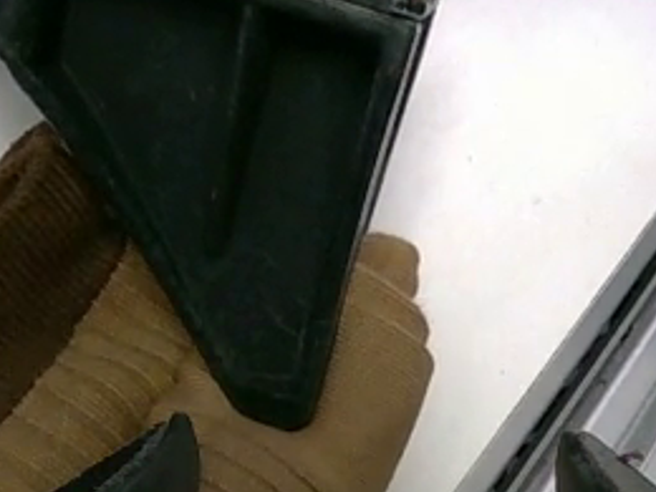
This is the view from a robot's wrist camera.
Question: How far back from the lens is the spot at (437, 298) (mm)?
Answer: 241 millimetres

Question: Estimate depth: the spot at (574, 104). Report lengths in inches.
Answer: 11.3 inches

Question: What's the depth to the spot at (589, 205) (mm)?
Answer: 274 millimetres

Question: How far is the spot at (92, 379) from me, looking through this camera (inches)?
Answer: 6.9 inches

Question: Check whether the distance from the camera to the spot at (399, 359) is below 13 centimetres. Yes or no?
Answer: no

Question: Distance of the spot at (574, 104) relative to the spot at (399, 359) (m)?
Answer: 0.130 metres

